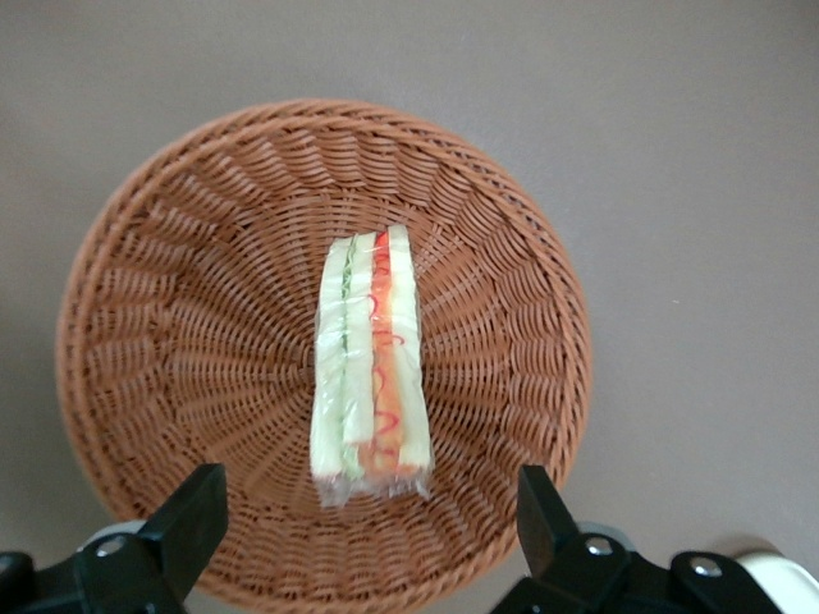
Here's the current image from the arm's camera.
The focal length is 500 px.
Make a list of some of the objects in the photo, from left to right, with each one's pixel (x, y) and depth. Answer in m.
brown wicker basket: [184, 340]; 0.310 m
wrapped sandwich: [370, 432]; 0.199 m
white cylindrical object: [788, 585]; 0.350 m

